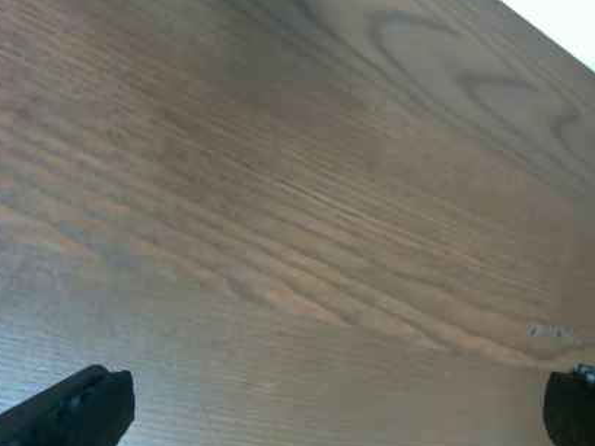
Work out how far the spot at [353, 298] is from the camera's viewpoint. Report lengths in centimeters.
37.1
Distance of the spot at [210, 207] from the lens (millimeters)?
331
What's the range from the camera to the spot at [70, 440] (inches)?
3.4
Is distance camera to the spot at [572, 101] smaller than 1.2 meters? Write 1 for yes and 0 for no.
1
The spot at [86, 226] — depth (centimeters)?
30.1
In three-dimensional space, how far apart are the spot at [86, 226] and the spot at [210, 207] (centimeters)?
7.6
